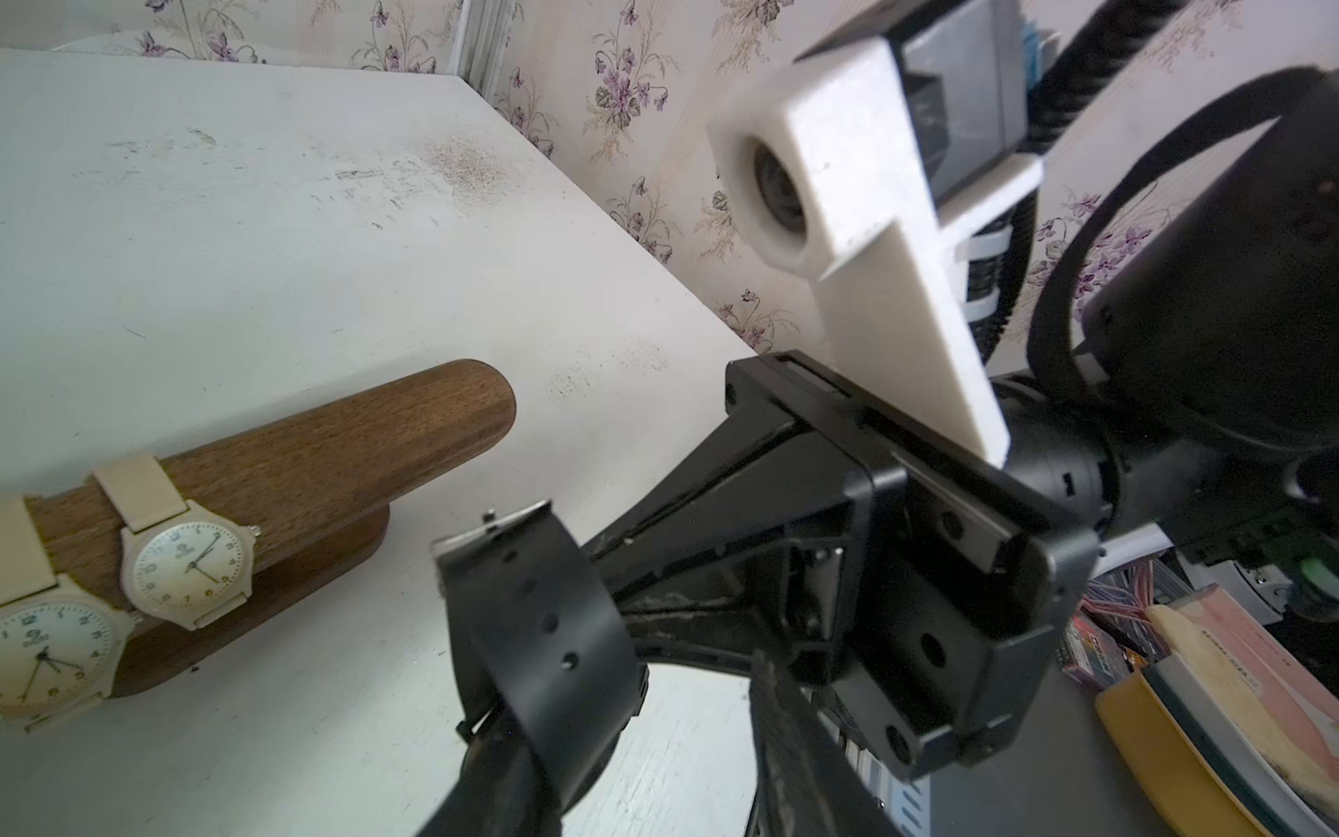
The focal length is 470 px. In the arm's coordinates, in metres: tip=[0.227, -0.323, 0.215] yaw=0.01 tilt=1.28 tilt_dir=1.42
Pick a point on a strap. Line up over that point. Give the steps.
Strap: pixel (141, 492)
Going straight down, the gripper lands at: (459, 807)
Offset right in the image ≈ -0.142 m
Offset up in the image ≈ 0.062 m
Image right, in the arm's axes = (cos(yaw), sin(yaw)) = (cos(0.01), sin(0.01)) = (1.000, 0.010)
Image up, in the arm's axes = (-sin(yaw), cos(yaw)) = (-0.010, 1.000)
Move = offset right × image right + offset up × image up = -0.142 × (1.000, 0.010) + 0.062 × (-0.010, 1.000) = (-0.143, 0.061) m
New position = tip + move = (0.227, -0.323) + (-0.143, 0.061) = (0.084, -0.262) m
Length of the move = √((-0.143)² + 0.061²) = 0.155 m
Lined up already (within 0.02 m)? 0.155 ≥ 0.02, so no
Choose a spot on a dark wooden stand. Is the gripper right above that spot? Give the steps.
Dark wooden stand: pixel (309, 478)
Going straight down, the gripper lands at: (459, 807)
Offset right in the image ≈ -0.104 m
Offset up in the image ≈ 0.088 m
Image right, in the arm's axes = (cos(yaw), sin(yaw)) = (cos(0.01), sin(0.01)) = (1.000, 0.010)
Image up, in the arm's axes = (-sin(yaw), cos(yaw)) = (-0.010, 1.000)
Move = offset right × image right + offset up × image up = -0.104 × (1.000, 0.010) + 0.088 × (-0.010, 1.000) = (-0.105, 0.087) m
New position = tip + move = (0.227, -0.323) + (-0.105, 0.087) = (0.122, -0.236) m
Length of the move = √((-0.105)² + 0.087²) = 0.136 m
Lined up (within 0.02 m)? 0.136 ≥ 0.02, so no
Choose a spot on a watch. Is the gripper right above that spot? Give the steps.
Watch: pixel (188, 553)
Going straight down, the gripper lands at: (459, 807)
Offset right in the image ≈ -0.123 m
Offset up in the image ≈ 0.048 m
Image right, in the arm's axes = (cos(yaw), sin(yaw)) = (cos(0.01), sin(0.01)) = (1.000, 0.010)
Image up, in the arm's axes = (-sin(yaw), cos(yaw)) = (-0.010, 1.000)
Move = offset right × image right + offset up × image up = -0.123 × (1.000, 0.010) + 0.048 × (-0.010, 1.000) = (-0.123, 0.047) m
New position = tip + move = (0.227, -0.323) + (-0.123, 0.047) = (0.104, -0.276) m
Length of the move = √((-0.123)² + 0.047²) = 0.132 m
Lined up (within 0.02 m)? 0.132 ≥ 0.02, so no
